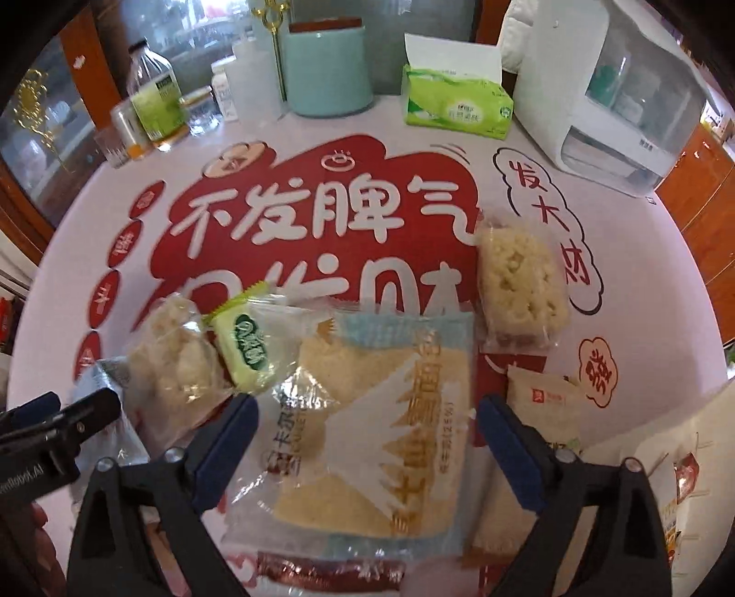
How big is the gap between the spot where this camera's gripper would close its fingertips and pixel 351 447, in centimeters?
2.8

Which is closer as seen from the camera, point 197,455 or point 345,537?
point 197,455

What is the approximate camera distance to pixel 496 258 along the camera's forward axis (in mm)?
167

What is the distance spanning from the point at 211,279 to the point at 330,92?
0.836 ft

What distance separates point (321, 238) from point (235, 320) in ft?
0.293

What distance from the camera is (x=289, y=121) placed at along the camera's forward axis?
0.945 ft

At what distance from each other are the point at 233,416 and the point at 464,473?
12.9 cm

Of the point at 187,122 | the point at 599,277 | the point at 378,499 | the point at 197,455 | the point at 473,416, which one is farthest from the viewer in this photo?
the point at 187,122

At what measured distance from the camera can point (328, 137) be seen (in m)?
0.265

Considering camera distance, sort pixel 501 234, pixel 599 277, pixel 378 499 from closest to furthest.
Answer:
1. pixel 378 499
2. pixel 501 234
3. pixel 599 277

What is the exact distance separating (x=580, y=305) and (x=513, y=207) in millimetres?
108

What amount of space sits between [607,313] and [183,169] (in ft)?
1.572

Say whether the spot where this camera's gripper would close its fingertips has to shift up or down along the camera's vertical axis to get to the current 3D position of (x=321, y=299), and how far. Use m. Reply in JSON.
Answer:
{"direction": "up", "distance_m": 0.047}

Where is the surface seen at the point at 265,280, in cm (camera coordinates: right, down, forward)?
(-7.3, -2.5, 18.8)

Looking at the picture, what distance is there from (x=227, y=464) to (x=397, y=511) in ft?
0.271

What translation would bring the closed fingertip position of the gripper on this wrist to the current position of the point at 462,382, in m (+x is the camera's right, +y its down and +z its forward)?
(0.048, -0.002, 0.008)

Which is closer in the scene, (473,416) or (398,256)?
(473,416)

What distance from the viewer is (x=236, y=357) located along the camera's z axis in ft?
0.485

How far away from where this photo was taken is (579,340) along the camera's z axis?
171mm

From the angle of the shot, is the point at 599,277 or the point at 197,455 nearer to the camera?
the point at 197,455

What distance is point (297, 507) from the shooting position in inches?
4.13

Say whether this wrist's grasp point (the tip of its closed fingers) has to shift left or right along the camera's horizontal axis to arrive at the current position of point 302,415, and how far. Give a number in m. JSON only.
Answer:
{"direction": "left", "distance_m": 0.030}

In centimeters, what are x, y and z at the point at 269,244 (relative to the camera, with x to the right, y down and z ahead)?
(-7.6, -5.5, 20.2)

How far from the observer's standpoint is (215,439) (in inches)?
2.85

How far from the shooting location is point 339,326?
0.458ft

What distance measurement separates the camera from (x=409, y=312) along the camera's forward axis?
0.587 ft

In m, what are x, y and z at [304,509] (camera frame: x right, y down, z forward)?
(-0.030, 0.090, 0.105)
